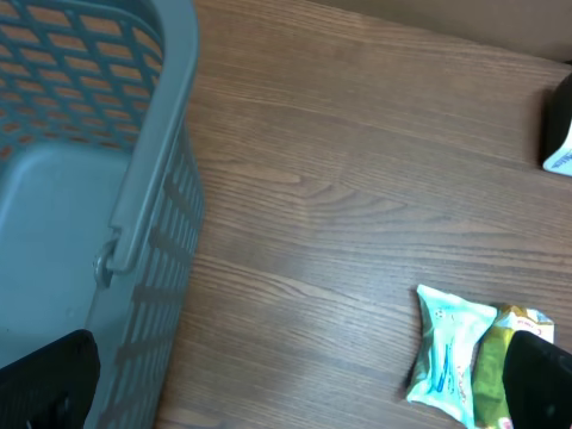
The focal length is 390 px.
how far sideways is the snack pack near (458,319) from the tool tip
[mm] 174 mm right.
Along the approach vector, what's the offset from the TCP to the snack pack near (458,319)? [mm] 250 mm.
